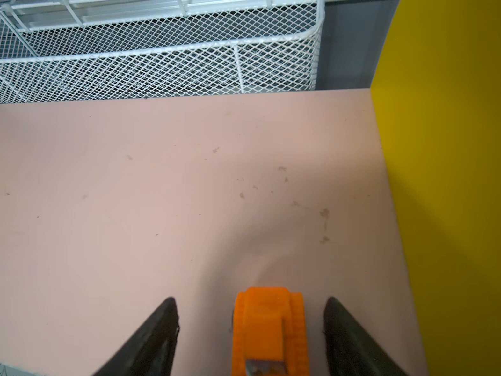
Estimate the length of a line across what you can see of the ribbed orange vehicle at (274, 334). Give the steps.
Actual size ≈ 2.8 cm
Edge pixels: (233, 334), (306, 334)
Size in pixels = 306 - 233 = 73 px
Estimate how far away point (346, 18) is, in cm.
24.8
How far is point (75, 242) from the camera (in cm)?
14.0
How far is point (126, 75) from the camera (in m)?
0.200
